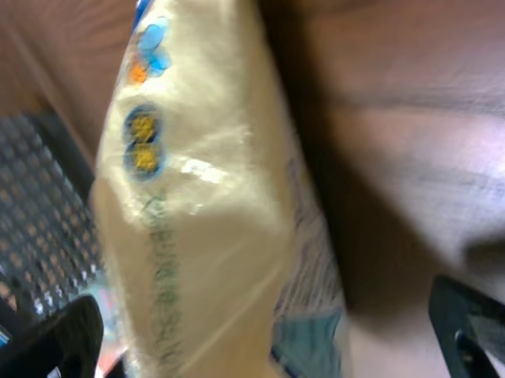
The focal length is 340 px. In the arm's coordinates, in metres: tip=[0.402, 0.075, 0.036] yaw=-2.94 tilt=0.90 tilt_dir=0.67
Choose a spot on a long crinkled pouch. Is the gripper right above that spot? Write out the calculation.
Long crinkled pouch: pixel (222, 273)
Spot straight below the gripper: (363, 218)
Error right in the picture ≈ -0.014 m
Error up in the picture ≈ 0.004 m
Picture right, in the arm's axes = (cos(yaw), sin(yaw)) = (cos(-2.94), sin(-2.94)) = (-0.980, -0.200)
Picture up, in the arm's axes = (-sin(yaw), cos(yaw)) = (0.200, -0.980)
Move = error right * picture right + error up * picture up = -0.014 * (-0.980, -0.200) + 0.004 * (0.200, -0.980) = (0.015, -0.001) m
Goal = tip + move = (0.402, 0.075) + (0.015, -0.001) = (0.417, 0.074) m
Length of the move = sqrt(0.015^2 + (-0.001)^2) = 0.015 m
Lined up (within 0.02 m)? 0.015 < 0.02, so yes
